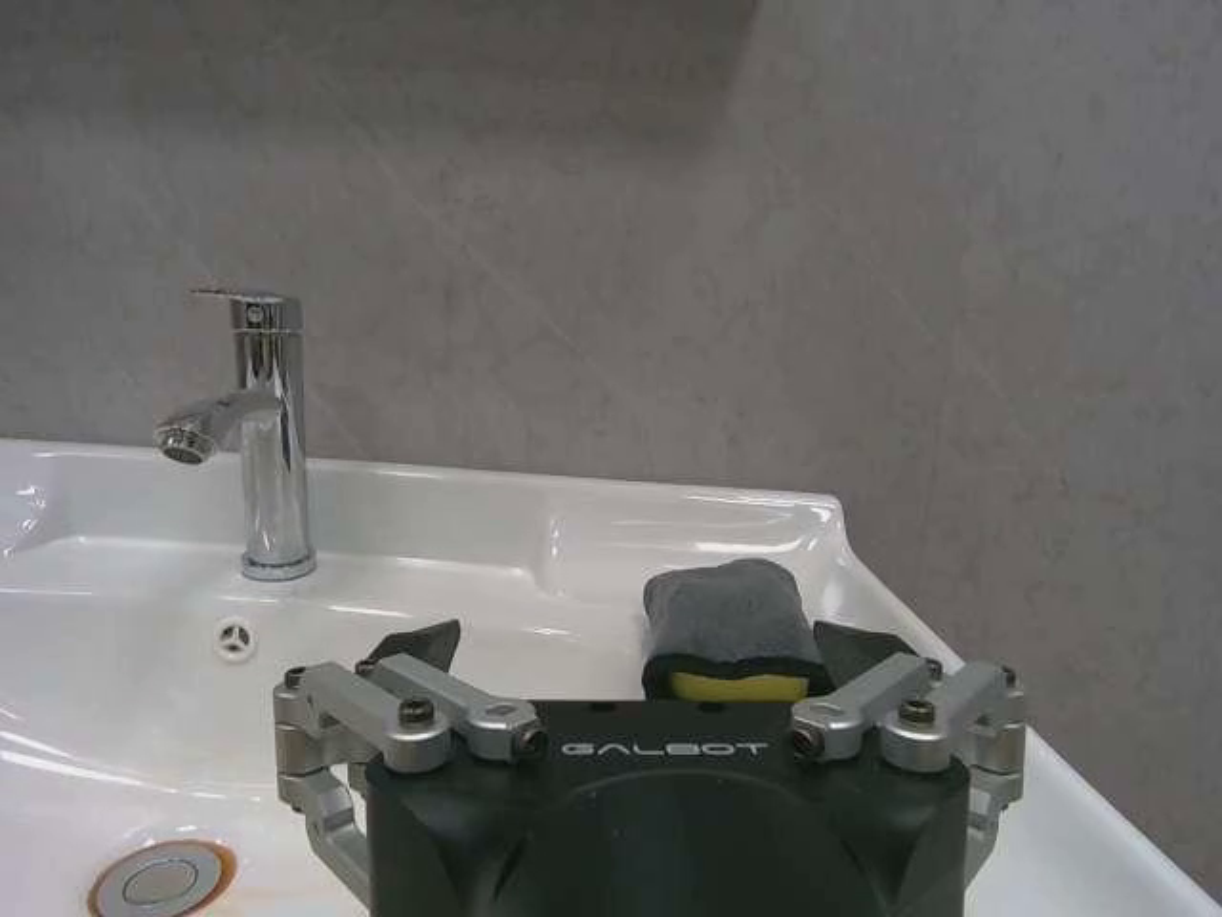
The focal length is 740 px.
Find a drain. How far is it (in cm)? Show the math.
Pixel: (167, 879)
Edges: (100, 878), (230, 878)
Apparent span = 230 − 100 = 130 px
Physical span ≈ 6.7 cm
Distance from the camera = focal length × physical span / apparent span = 740 × 6.7 / 130 = 38.1 cm
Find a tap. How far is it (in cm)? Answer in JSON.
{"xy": [264, 411], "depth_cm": 46.6}
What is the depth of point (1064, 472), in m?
0.568
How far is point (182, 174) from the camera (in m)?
0.539
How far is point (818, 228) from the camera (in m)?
0.540
